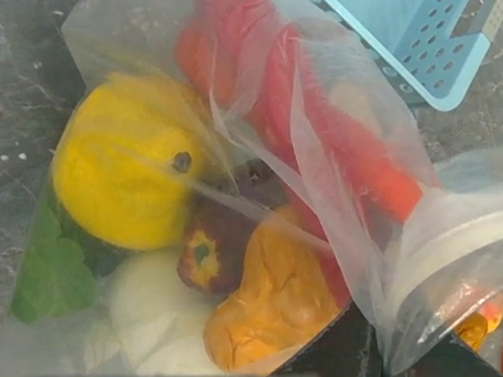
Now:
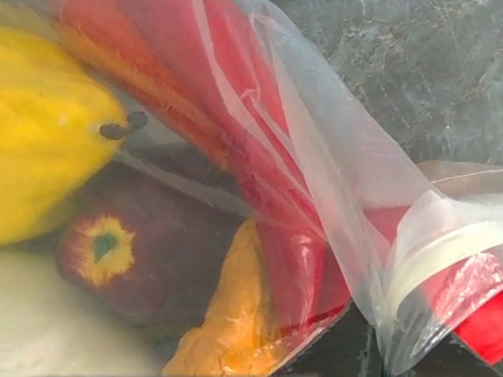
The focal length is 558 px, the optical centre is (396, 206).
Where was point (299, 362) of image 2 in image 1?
on the gripper
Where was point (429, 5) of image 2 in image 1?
[475, 120]
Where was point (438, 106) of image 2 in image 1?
hidden
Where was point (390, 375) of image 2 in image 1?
on the gripper
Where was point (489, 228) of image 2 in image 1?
moved
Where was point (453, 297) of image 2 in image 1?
moved
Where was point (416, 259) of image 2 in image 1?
moved
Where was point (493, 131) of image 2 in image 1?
out of view
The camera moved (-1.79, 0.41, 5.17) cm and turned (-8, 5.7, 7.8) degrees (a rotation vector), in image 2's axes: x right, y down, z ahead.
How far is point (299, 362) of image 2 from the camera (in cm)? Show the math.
Match in image 1: it moves with the camera, so can't triangulate
Depth by eye: about 8.4 cm
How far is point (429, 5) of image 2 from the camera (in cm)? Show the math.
Match in image 1: (475, 120)
Lens distortion: small
Corrected for the turn = (475, 120) rotated by (8, -5.7, -7.8) degrees = (403, 33)
Shift in y = 33 - 5 = 28 px
Pixels from centre = 33 - 206 = -173 px
Depth = (focal length * move down - pixels from centre * move ahead) / shift = (558 * 0.41 - (-173) * 5.17) / 28 = (228.78 - (-894.41)) / 28 = 1123.19 / 28 = 40.1 cm
